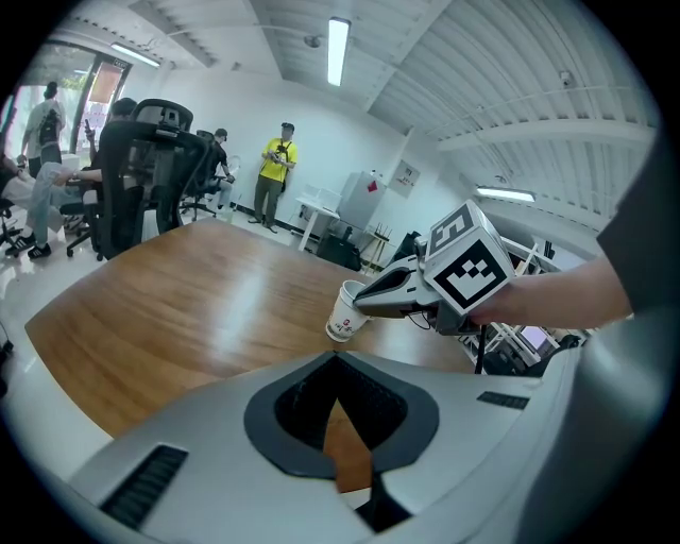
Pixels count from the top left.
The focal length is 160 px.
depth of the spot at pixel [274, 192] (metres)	2.39
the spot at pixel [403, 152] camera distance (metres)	2.52
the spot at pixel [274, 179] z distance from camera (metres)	2.29
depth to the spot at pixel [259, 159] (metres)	2.42
